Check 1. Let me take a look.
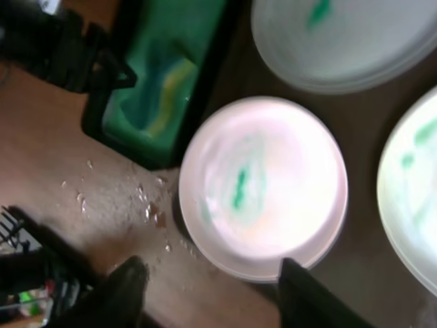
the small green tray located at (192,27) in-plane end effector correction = 2.5 cm to the left and 7.2 cm up.
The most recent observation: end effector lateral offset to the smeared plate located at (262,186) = 5.7 cm to the right.
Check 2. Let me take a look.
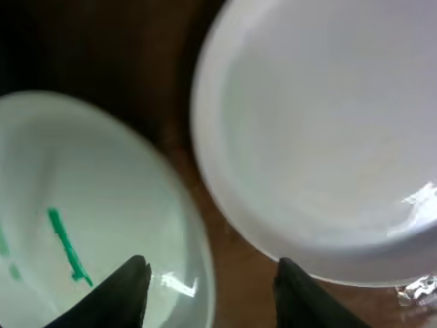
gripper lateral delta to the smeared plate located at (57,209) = 10.6 cm to the left.
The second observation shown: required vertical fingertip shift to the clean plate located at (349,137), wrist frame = 1.4 cm up.
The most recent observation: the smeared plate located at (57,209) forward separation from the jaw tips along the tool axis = 9.9 cm.
